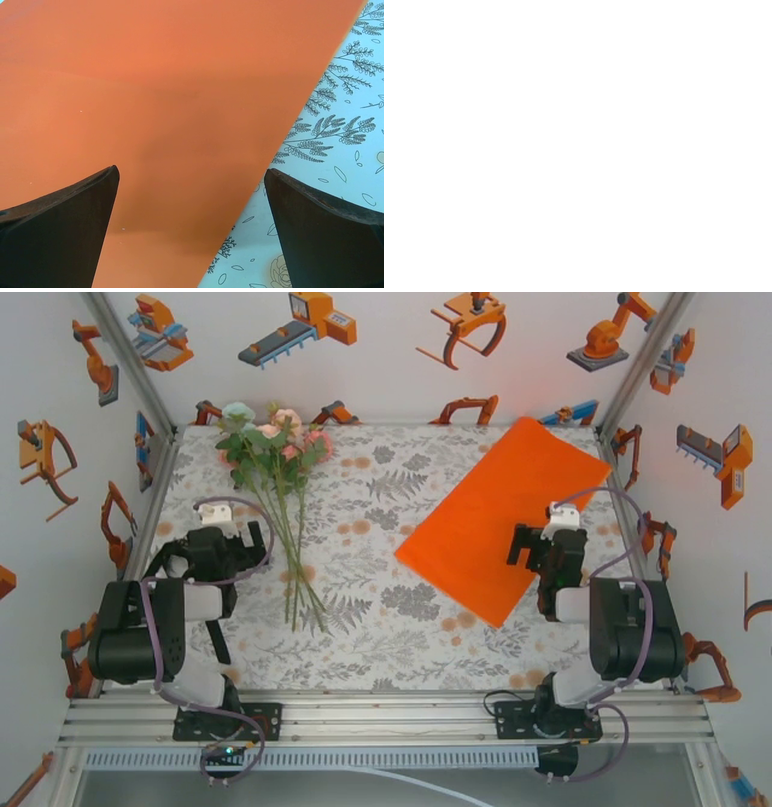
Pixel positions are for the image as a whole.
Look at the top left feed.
Input: Measure the sideways offset of the orange paper at x=150, y=102 from the jaws.
Output: Roughly 3.3 cm left.
Input: By how much should the gripper move forward to bring its tips level with the orange paper at x=150, y=102?
Output: 6.6 cm in the pointing direction.
